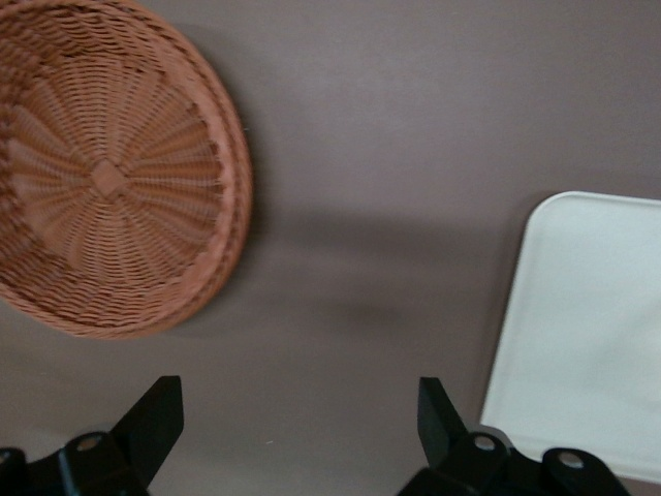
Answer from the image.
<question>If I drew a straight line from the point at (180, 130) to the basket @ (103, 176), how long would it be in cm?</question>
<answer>9.1 centimeters</answer>
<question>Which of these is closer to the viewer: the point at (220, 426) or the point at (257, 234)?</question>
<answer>the point at (257, 234)</answer>
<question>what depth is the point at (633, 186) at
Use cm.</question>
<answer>33.4 centimeters</answer>
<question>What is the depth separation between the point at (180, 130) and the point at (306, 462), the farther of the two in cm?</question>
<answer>8.9 centimeters</answer>
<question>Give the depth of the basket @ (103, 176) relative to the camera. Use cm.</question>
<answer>37.7 centimeters</answer>
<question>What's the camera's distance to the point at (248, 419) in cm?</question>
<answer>44.0 centimeters</answer>
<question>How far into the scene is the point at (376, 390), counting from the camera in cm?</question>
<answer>41.1 centimeters</answer>
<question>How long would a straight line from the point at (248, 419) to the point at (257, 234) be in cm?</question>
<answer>21.0 centimeters</answer>
